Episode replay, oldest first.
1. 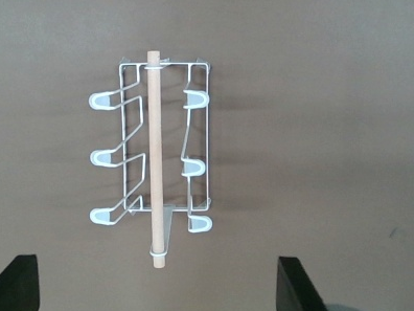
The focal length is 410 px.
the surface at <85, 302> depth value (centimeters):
68.6
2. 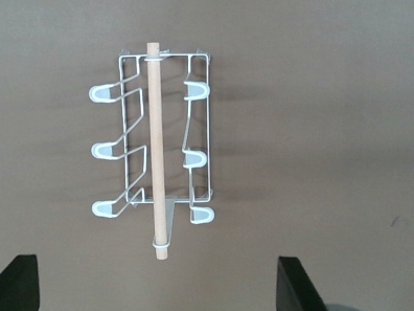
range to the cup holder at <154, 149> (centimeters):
45.0
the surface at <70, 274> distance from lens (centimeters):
68.1
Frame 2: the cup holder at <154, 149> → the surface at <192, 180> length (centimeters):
19.6
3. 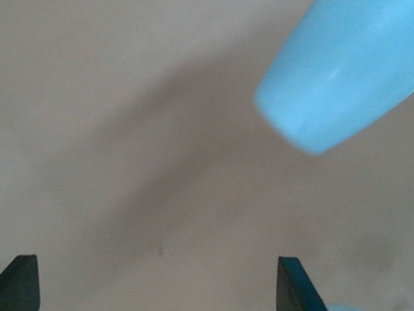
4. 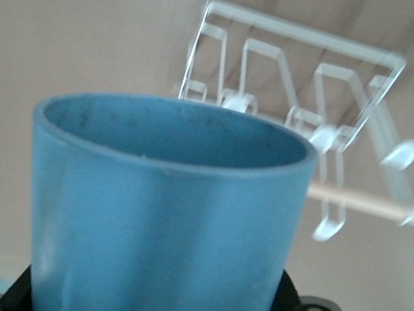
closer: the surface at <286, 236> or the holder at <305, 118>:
surface at <286, 236>
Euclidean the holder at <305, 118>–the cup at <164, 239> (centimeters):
46.1
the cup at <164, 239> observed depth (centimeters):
8.8
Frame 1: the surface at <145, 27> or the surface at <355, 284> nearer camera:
surface at <145, 27>
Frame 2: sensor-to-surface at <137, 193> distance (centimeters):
63.6
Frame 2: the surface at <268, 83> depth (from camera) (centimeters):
61.2
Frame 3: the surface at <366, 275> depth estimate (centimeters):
75.9
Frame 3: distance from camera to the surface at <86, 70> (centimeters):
62.7
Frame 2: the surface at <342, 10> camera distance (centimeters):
58.9
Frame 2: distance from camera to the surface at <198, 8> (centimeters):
58.2
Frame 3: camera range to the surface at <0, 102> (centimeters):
59.9
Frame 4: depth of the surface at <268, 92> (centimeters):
50.1
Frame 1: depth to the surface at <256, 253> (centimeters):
67.5
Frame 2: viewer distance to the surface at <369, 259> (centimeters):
69.0
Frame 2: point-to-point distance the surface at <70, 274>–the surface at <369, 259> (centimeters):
49.6
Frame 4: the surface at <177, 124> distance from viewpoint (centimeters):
14.9
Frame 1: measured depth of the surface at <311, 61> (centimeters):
60.7
